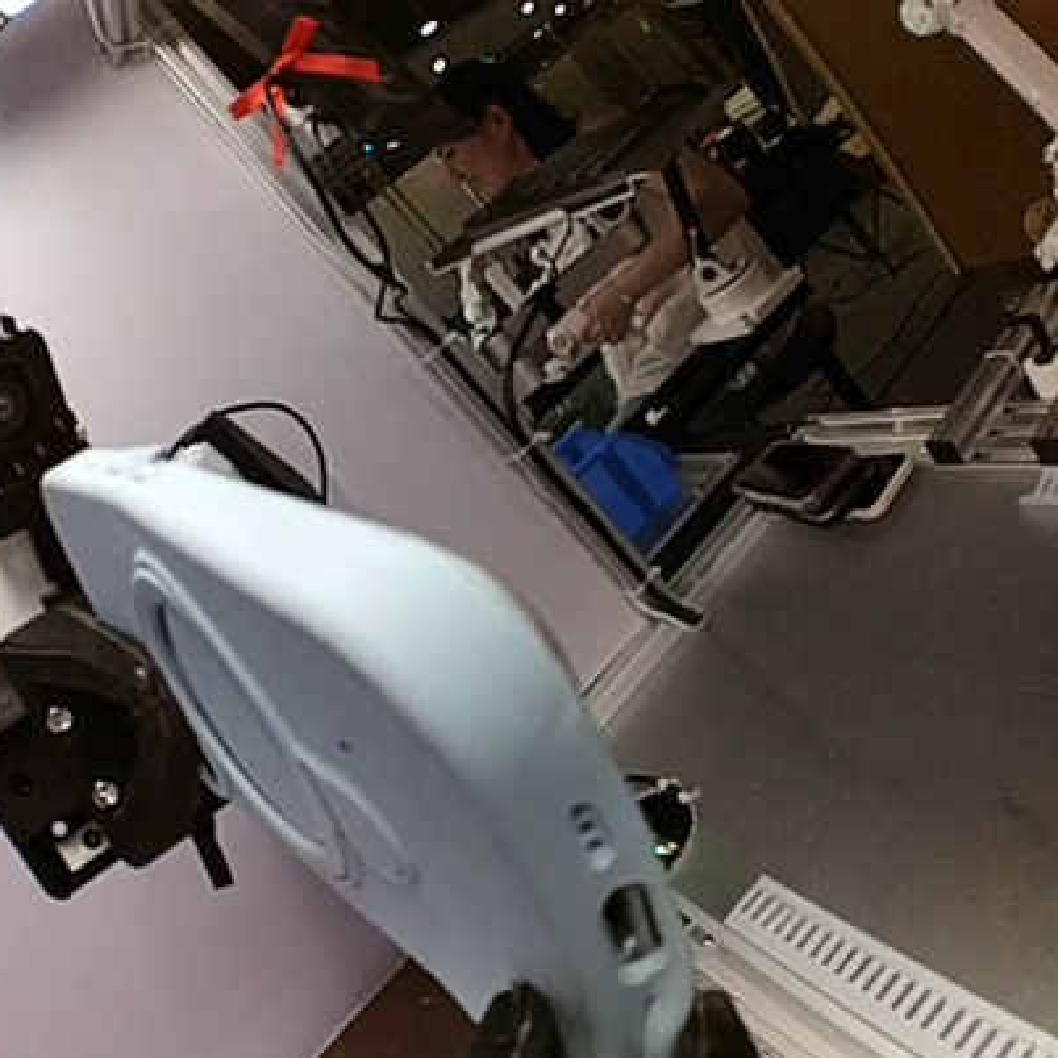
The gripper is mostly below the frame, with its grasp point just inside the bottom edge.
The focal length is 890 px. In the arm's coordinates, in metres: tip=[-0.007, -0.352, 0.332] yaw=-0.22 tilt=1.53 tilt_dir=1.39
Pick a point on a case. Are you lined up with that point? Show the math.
Case: at (343, 680)
Spot straight below the gripper: (610, 1034)
Error right in the image ≈ 0.014 m, after correcting for the viewing angle (in raw pixels, the point is left of the landing spot)
Error up in the image ≈ 0.003 m
Image right, in the arm's axes = (cos(yaw), sin(yaw)) = (cos(-0.22), sin(-0.22)) = (0.976, -0.218)
Image up, in the arm's axes = (-sin(yaw), cos(yaw)) = (0.218, 0.976)
Move = error right * image right + error up * image up = 0.014 * (0.976, -0.218) + 0.003 * (0.218, 0.976) = (0.014, 0.000) m
New position = tip + move = (-0.007, -0.352) + (0.014, 0.000) = (0.007, -0.352) m
Distance to move = sqrt(0.014^2 + 0.000^2) = 0.014 m
Lined up (within 0.02 m)? 0.014 < 0.02, so yes
